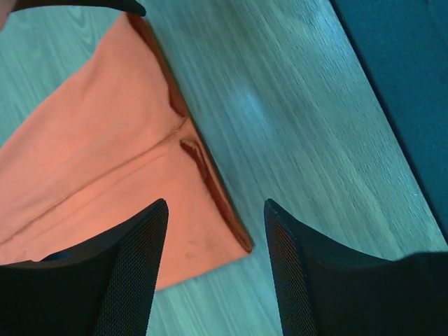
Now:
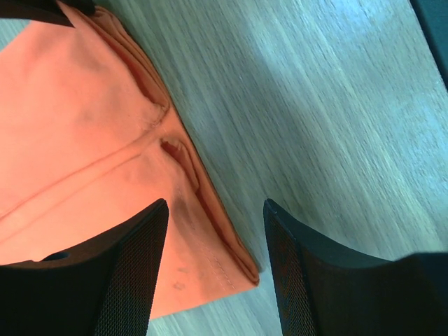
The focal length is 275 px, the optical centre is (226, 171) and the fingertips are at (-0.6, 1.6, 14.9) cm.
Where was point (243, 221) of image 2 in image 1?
[240, 204]
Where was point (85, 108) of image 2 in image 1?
[125, 118]
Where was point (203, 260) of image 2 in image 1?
[209, 233]
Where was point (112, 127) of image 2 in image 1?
[144, 132]
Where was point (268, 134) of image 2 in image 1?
[259, 139]
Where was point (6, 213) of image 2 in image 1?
[58, 202]
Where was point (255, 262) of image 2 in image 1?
[248, 236]
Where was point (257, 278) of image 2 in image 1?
[250, 249]
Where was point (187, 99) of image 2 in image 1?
[201, 113]
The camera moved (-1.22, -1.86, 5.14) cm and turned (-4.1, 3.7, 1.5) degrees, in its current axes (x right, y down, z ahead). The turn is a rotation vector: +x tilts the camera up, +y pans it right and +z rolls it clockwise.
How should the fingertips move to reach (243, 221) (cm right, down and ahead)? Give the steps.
Match in image 1: (240, 204)
Lens distortion: small
With the camera's turn undone = (240, 204) rotated by (4.1, -3.7, -1.5) degrees = (223, 184)
Parallax in y = 184 - 221 = -37 px
Pixels from centre = 184 - 171 = 13 px
Depth = (focal length * move down - pixels from centre * move ahead) / parallax = (275 * (-1.86) - 13 * 5.14) / (-37) = (-511.5 - 66.82) / (-37) = -578.32 / (-37) = 15.6 cm
Right of the camera = (x - centre x) * depth / focal length = (243 - 226) * 15.6 / 275 = 1.0 cm
Down from the camera = (y - centre y) * depth / focal length = (221 - 171) * 15.6 / 275 = 2.8 cm
From the fingertips = (right, down, depth) - fingertips = (1.0, 2.8, 15.6) - (-0.6, 1.6, 14.9) = (1.6, 1.2, 0.7) cm
Between the fingers? maybe
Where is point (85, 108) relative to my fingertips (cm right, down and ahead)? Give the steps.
Match in image 1: (125, 118)
Lens distortion: small
With the camera's turn undone = (125, 118) rotated by (4.1, -3.7, -1.5) degrees = (101, 99)
Parallax in x = 101 - 85 = 16 px
Pixels from centre = 101 - 226 = -125 px
Depth = (focal length * move right - pixels from centre * move ahead) / parallax = (275 * (-1.22) - (-125) * 5.14) / 16 = (-335.5 - (-642.5)) / 16 = 307 / 16 = 19.2 cm
Right of the camera = (x - centre x) * depth / focal length = (85 - 226) * 19.2 / 275 = -9.8 cm
Down from the camera = (y - centre y) * depth / focal length = (108 - 171) * 19.2 / 275 = -4.4 cm
From the fingertips = (right, down, depth) - fingertips = (-9.8, -4.4, 19.2) - (-0.6, 1.6, 14.9) = (-9.2, -6.0, 4.3) cm
Between the fingers? no
